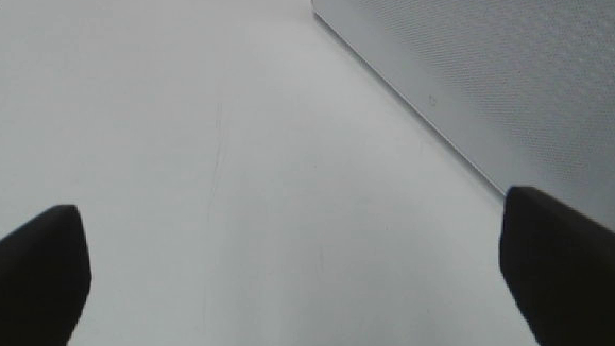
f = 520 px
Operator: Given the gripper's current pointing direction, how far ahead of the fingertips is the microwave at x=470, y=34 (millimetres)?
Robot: 254
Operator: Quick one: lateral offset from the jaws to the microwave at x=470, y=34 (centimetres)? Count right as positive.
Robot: 12.3
